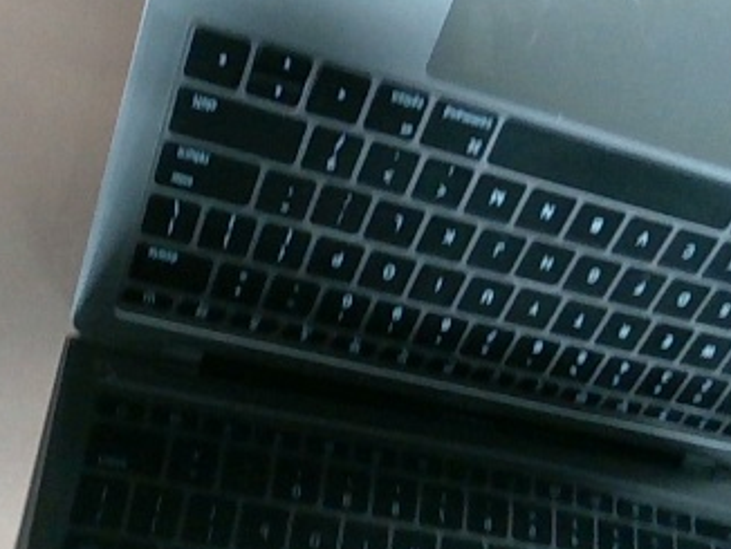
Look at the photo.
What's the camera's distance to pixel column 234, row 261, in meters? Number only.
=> 0.288
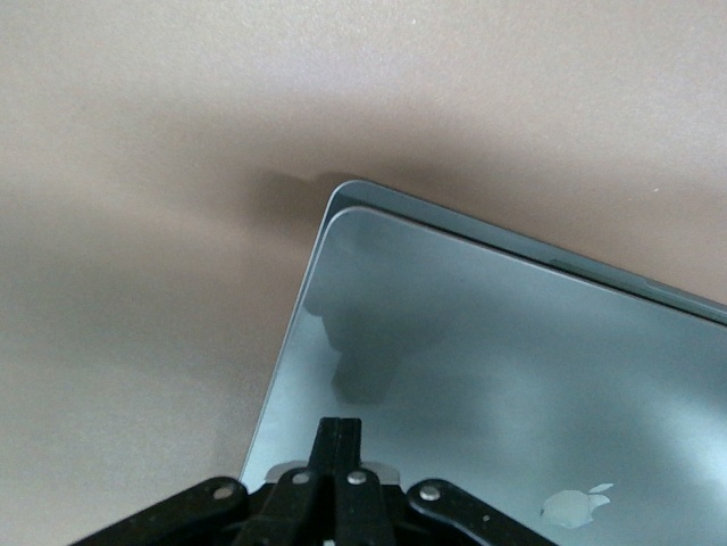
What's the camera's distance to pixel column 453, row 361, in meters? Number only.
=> 0.181
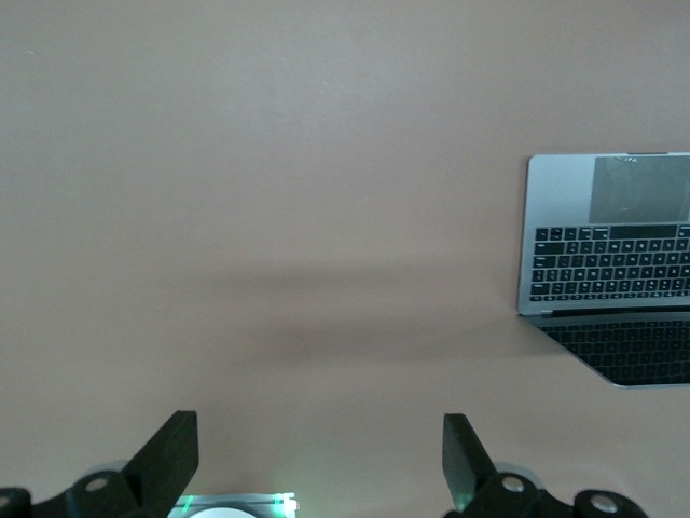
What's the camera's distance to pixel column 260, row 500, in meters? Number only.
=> 0.614
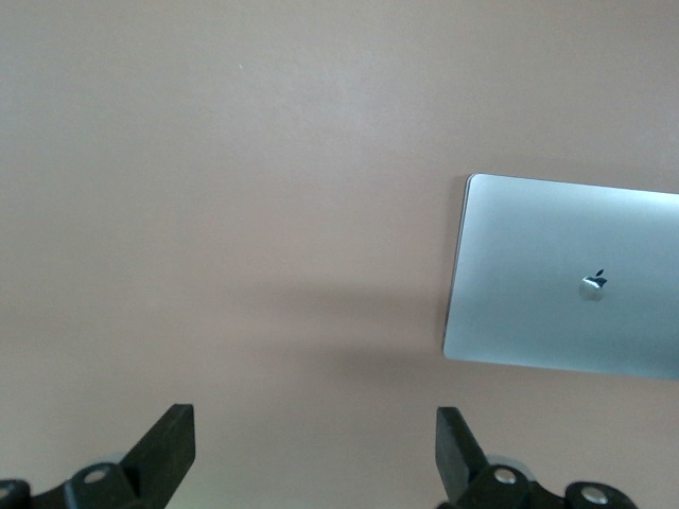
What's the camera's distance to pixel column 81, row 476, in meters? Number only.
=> 0.103
